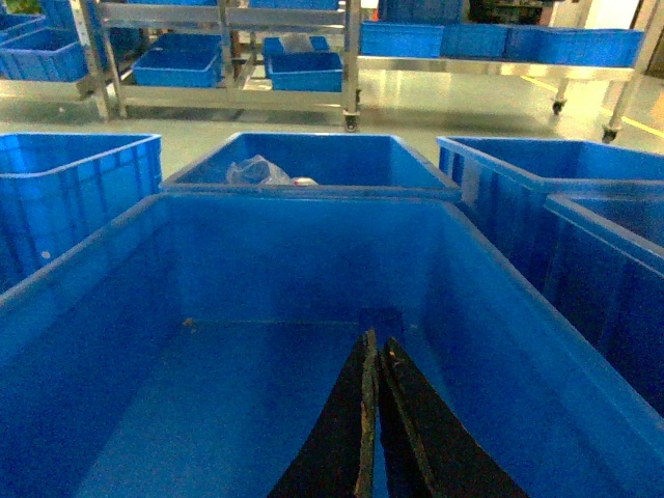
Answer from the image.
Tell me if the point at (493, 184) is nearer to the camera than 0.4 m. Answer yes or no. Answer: No
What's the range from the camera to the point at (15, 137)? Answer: Approximately 0.85 m
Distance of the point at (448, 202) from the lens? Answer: Approximately 0.45 m
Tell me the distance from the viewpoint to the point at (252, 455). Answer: Approximately 0.34 m
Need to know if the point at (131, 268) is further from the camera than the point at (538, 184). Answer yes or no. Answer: No
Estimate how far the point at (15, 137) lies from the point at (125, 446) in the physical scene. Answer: Approximately 0.82 m
